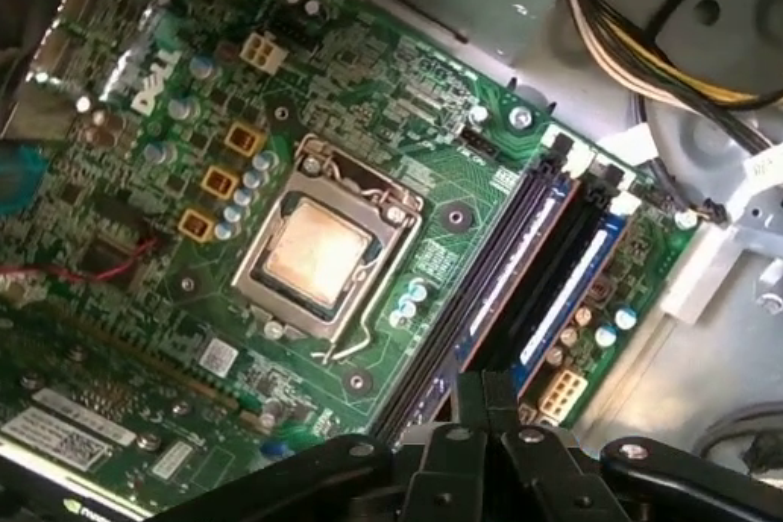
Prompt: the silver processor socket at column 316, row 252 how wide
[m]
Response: To fit around the silver processor socket at column 316, row 252, the fingers should spread 0.049 m.

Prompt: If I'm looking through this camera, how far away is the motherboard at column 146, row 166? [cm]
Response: Measured from the camera, the motherboard at column 146, row 166 is 22.4 cm away.

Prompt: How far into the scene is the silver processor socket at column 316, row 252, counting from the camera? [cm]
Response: Looking through the camera, the silver processor socket at column 316, row 252 is about 22.2 cm away.

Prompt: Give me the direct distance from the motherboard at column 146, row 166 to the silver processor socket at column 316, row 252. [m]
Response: The distance separating the motherboard at column 146, row 166 and the silver processor socket at column 316, row 252 is roughly 0.072 m.

